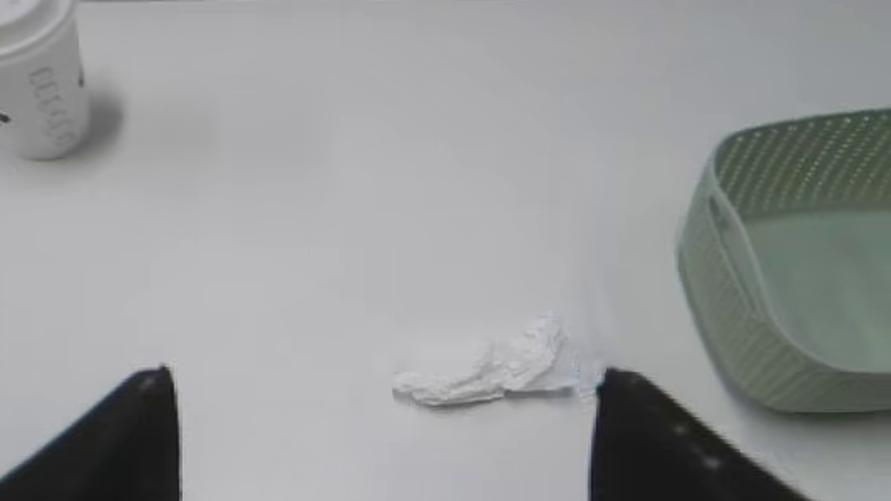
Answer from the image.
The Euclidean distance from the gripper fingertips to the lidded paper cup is 40 centimetres.
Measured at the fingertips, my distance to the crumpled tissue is 35 centimetres.
